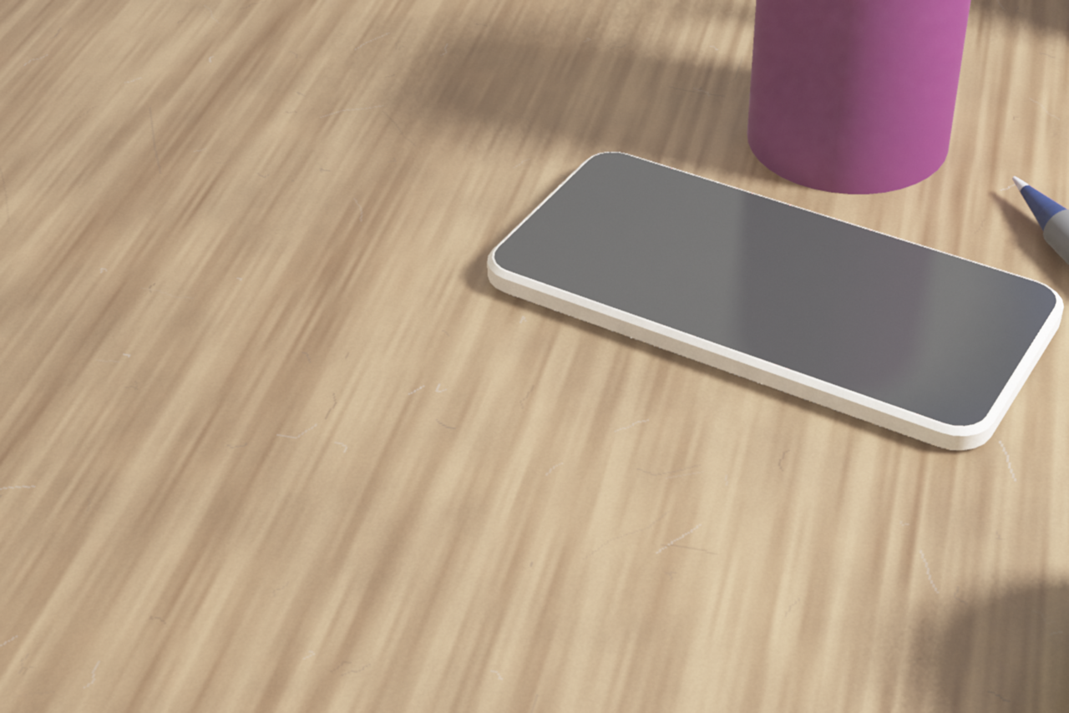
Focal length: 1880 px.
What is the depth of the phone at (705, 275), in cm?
55.4
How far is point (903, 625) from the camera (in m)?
0.448
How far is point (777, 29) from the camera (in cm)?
57.0
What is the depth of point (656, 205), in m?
0.572
